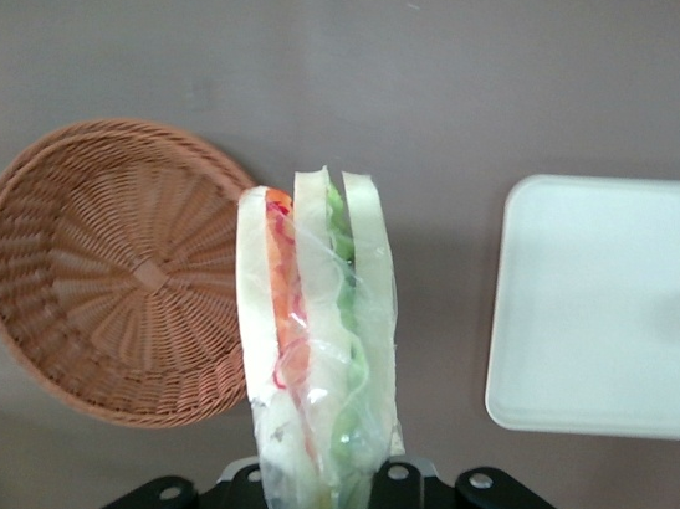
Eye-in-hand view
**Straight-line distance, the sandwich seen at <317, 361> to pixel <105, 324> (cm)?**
45.2cm

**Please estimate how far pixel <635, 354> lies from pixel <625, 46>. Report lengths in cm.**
30.2cm

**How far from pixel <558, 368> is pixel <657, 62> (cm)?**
30.7cm

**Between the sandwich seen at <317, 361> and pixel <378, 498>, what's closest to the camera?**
pixel <378, 498>

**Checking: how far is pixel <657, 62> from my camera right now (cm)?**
42.5cm

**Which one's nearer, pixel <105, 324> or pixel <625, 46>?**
pixel <625, 46>

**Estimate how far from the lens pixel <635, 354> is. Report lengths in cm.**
47.9cm

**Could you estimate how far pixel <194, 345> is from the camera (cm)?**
50.3cm

